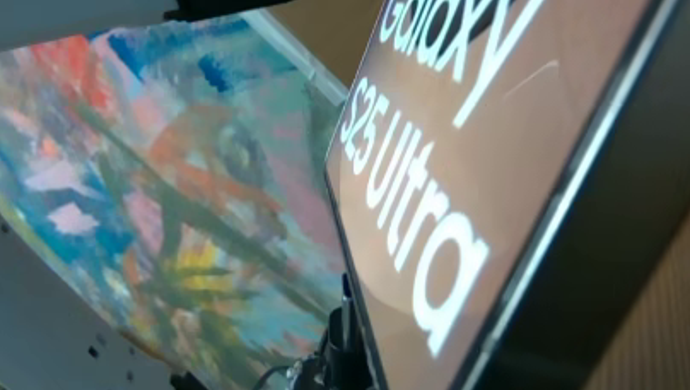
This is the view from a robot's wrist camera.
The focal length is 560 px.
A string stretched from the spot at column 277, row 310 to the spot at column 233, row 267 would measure 14.4 centimetres.
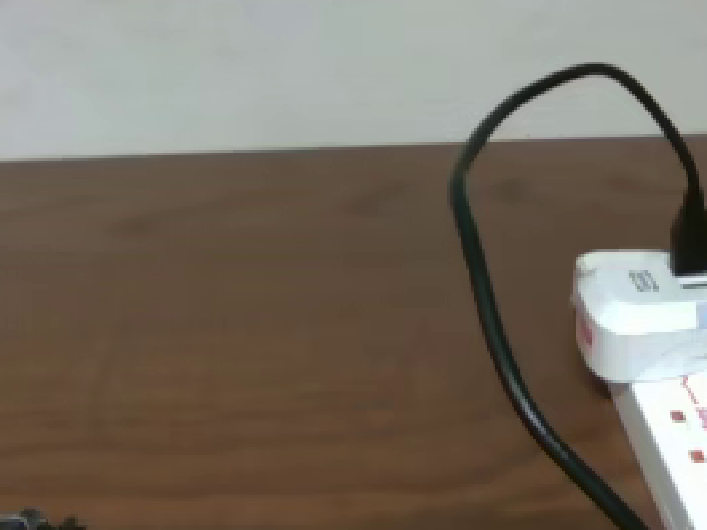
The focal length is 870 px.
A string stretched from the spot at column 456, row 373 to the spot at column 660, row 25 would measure 33.3 centimetres.
